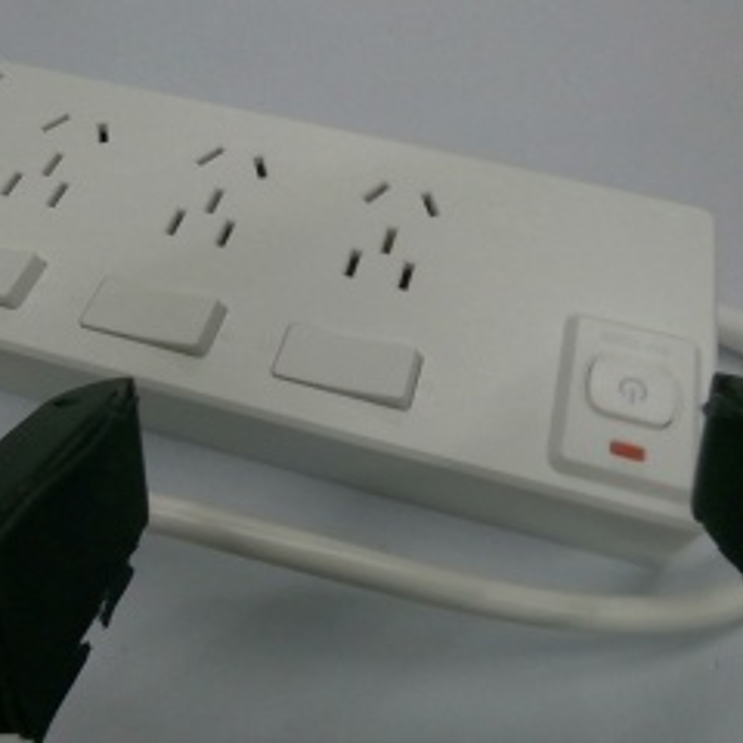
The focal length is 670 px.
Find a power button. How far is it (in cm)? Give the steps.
Pixel: (630, 385)
Edges: (591, 380), (675, 401)
Span in the image = √((675 - 591)² + (401 - 380)²) = 87 px
Actual span ≈ 1.7 cm
Depth = focal length · actual span / span in the image = 670 · 1.7 / 87 = 13.1 cm
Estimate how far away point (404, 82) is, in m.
0.228
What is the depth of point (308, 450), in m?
0.145
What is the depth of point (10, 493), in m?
0.066
